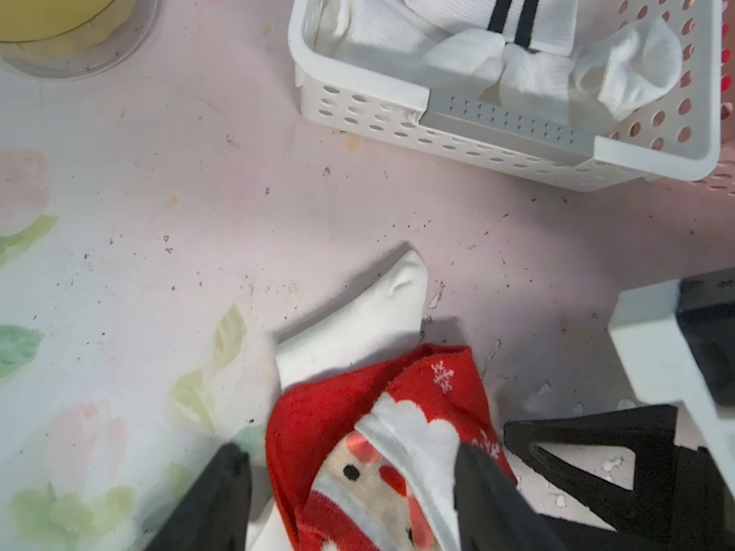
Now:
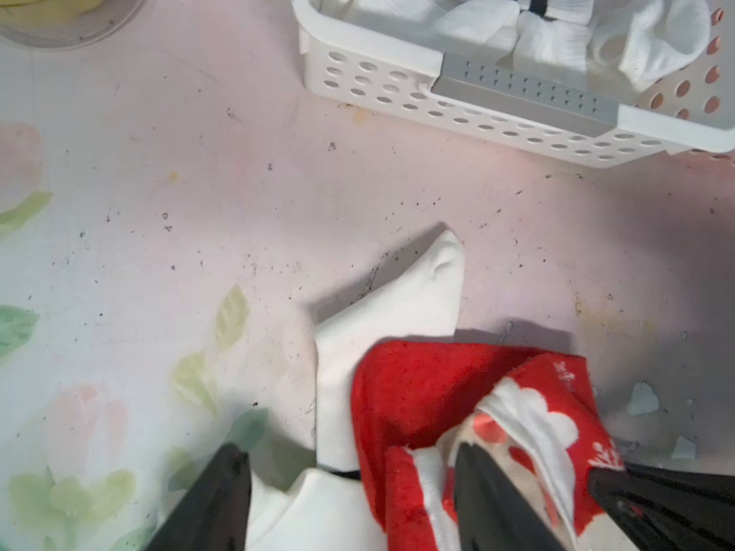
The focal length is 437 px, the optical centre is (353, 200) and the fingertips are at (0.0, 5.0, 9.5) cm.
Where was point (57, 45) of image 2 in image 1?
[65, 75]
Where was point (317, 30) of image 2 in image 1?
[310, 67]
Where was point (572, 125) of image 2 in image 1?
[551, 155]
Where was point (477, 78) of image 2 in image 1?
[461, 112]
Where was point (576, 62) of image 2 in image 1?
[559, 91]
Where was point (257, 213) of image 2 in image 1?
[254, 235]
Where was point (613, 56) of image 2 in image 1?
[593, 86]
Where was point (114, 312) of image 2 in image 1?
[116, 331]
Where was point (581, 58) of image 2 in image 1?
[564, 88]
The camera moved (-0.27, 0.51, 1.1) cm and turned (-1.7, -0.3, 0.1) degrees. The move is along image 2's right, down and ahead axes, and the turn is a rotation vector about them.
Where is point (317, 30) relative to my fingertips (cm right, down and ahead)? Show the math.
Match in image 1: (310, 67)
Lens distortion: small, but non-square pixels can throw off triangulation
Estimated depth ≈ 17.5 cm
Right of the camera ≈ -1.4 cm
Down from the camera ≈ -6.4 cm
From the fingertips = (right, down, depth) - fingertips = (-1.4, -6.4, 17.5) - (0.0, 5.0, 9.5) = (-1.4, -11.4, 8.0) cm
Between the fingers? no
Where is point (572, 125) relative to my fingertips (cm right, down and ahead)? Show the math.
Match in image 1: (551, 155)
Lens distortion: small
Without the rotation = (551, 155) rotated by (1.7, 0.3, -0.1) degrees = (554, 141)
Shift in x = 554 - 572 = -18 px
Pixels from centre = 554 - 353 = 201 px
Depth = (focal length * move right - pixels from centre * move ahead) / shift = (437 * (-0.27) - 201 * 1.1) / (-18) = (-117.99 - 221.1) / (-18) = -339.09 / (-18) = 18.8 cm
Right of the camera ≈ 9.4 cm
Down from the camera ≈ -3.0 cm
From the fingertips = (right, down, depth) - fingertips = (9.4, -3.0, 18.8) - (0.0, 5.0, 9.5) = (9.4, -8.0, 9.3) cm
Between the fingers? no
